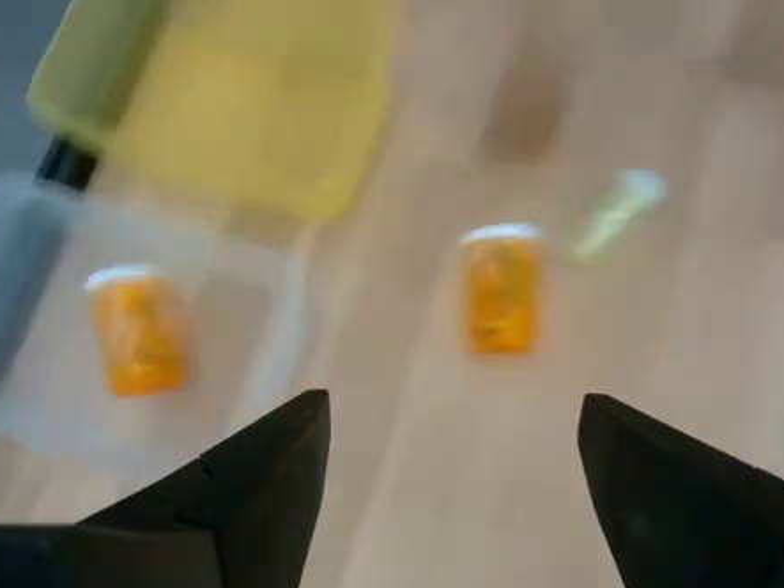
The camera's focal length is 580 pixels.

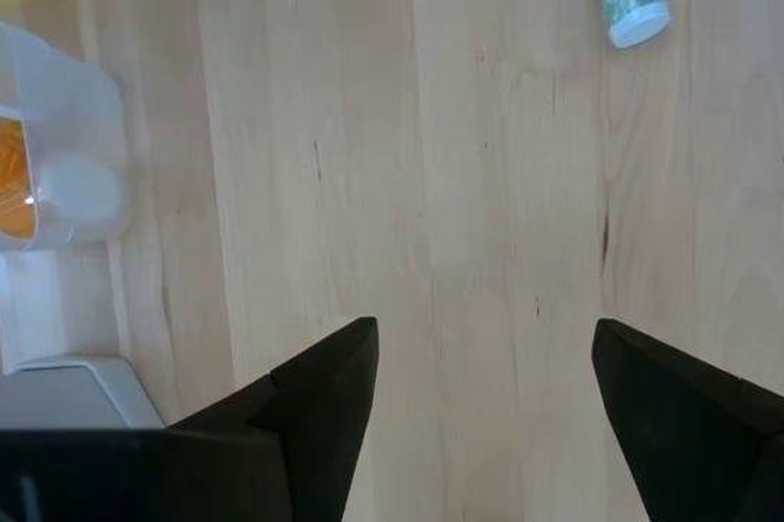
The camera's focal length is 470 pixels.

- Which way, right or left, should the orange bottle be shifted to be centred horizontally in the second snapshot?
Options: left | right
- right
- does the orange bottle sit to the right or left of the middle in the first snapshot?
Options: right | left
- left
